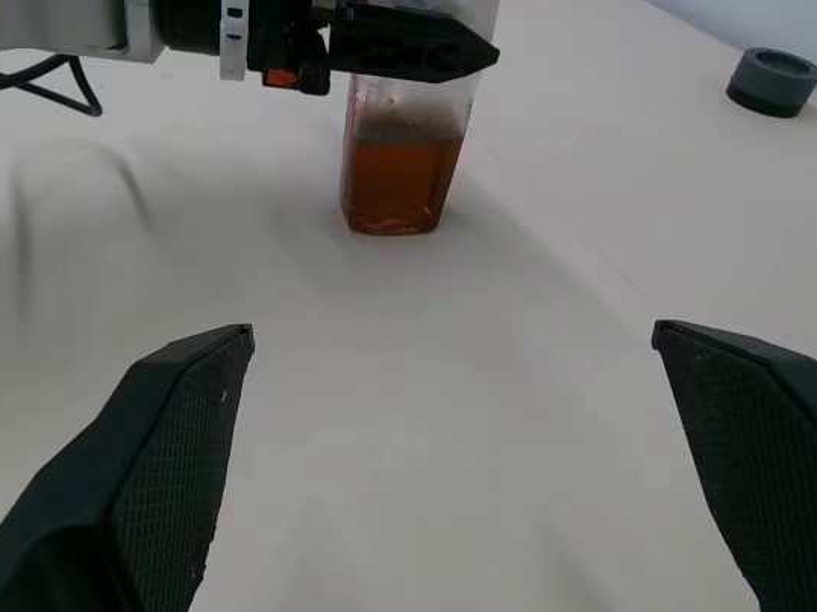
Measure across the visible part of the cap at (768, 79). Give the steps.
True size: about 5.8 cm
Edge pixels: (738, 65), (807, 99)
Size in pixels = sqrt((807 - 738)^2 + (99 - 65)^2) = 77 px
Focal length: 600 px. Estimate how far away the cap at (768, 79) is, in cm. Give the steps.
Depth = focal length * true size / size in pixels = 600 * 5.8 / 77 = 45.2 cm
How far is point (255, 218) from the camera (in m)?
0.289
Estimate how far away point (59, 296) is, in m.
0.239
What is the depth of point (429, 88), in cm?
24.6
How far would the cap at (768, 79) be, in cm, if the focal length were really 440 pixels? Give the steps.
Depth = focal length * true size / size in pixels = 440 * 5.8 / 77 = 33.1 cm
